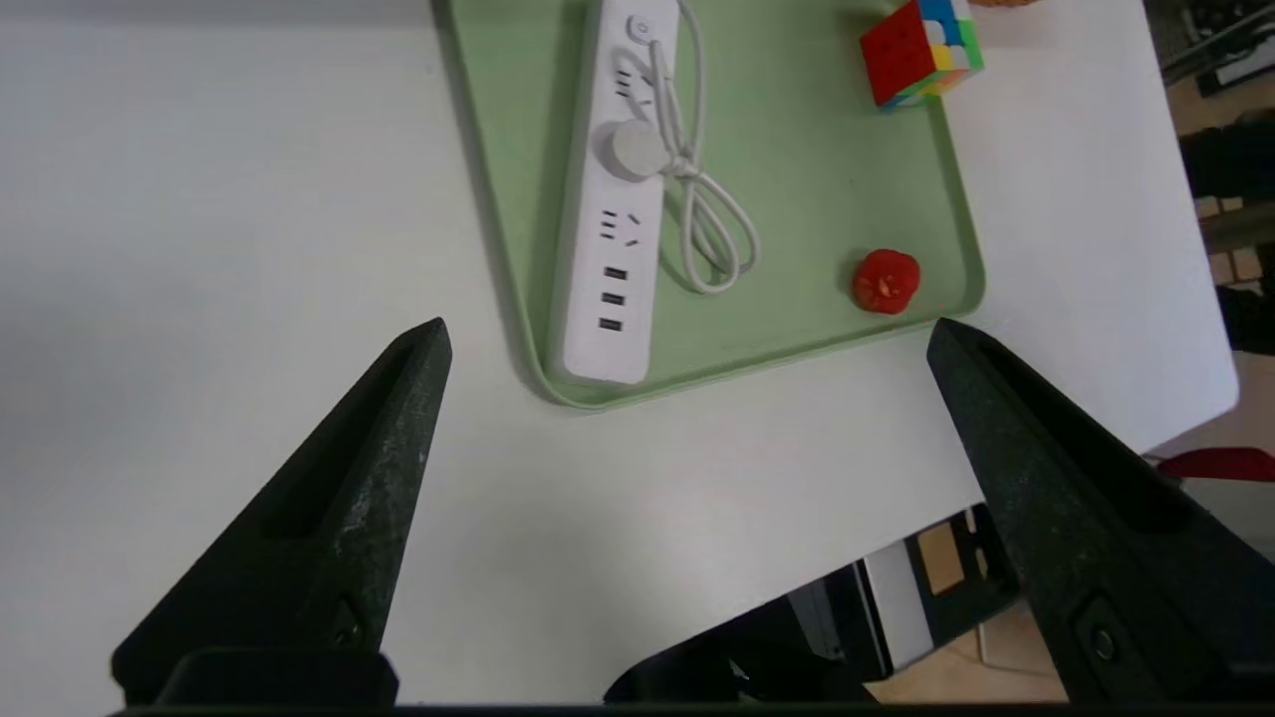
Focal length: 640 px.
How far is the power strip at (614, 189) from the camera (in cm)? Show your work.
True size ≈ 5.5 cm
Endpoints: (566, 185), (663, 194)
Size in the image = √((663 - 566)² + (194 - 185)²) = 97 px
Distance = focal length × true size / size in the image = 640 × 5.5 / 97 = 36.3 cm
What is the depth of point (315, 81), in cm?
32.6
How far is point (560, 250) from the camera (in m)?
0.36
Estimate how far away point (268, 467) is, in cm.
29.5
